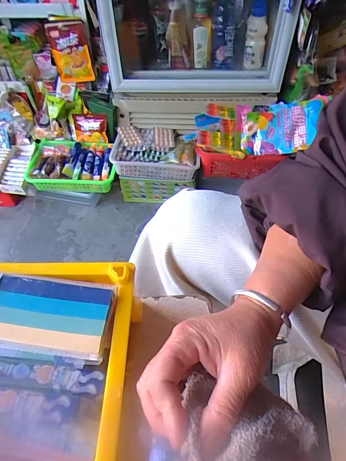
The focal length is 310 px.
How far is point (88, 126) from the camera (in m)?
1.04
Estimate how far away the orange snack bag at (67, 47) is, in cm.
101.7
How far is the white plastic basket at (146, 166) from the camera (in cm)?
102.1
